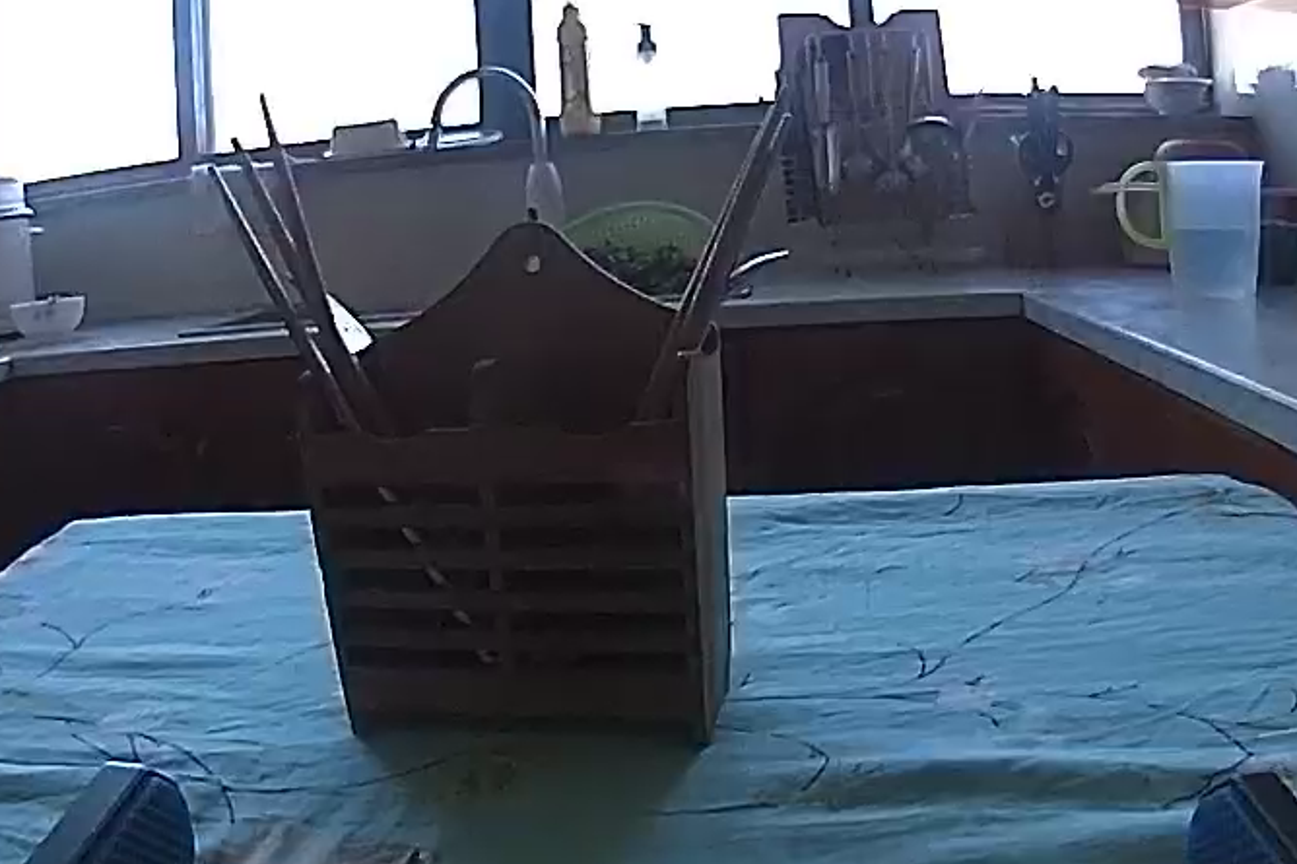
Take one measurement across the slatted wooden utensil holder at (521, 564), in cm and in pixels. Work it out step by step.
Actual span ≈ 17.8 cm
Edge pixels: (516, 228), (516, 723)
Span in pixels = 723 − 228 = 495 px
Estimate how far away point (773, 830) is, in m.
0.33
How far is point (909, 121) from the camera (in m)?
2.10
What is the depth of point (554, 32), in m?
2.31
